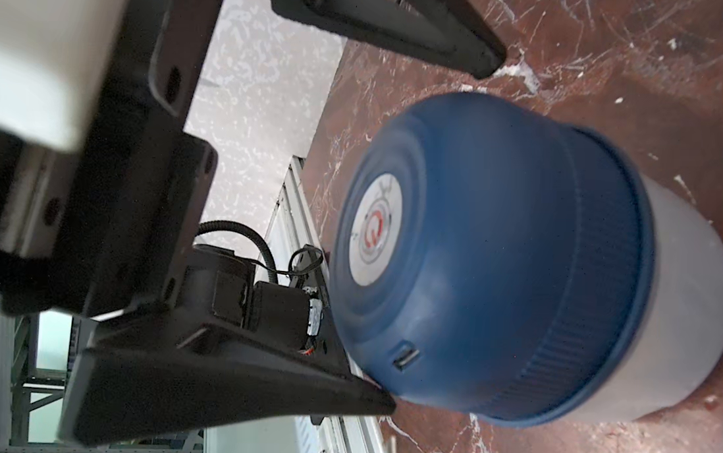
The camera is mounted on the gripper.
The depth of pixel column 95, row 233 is 121 mm.
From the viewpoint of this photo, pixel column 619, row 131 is 195 mm away.
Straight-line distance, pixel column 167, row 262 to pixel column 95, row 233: 23 mm.
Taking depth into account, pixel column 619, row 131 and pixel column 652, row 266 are 110 mm apart.
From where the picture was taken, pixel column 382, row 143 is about 132 mm away.
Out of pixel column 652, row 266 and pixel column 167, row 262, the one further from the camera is pixel column 167, row 262.
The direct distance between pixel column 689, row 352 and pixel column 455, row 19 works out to 112 mm.
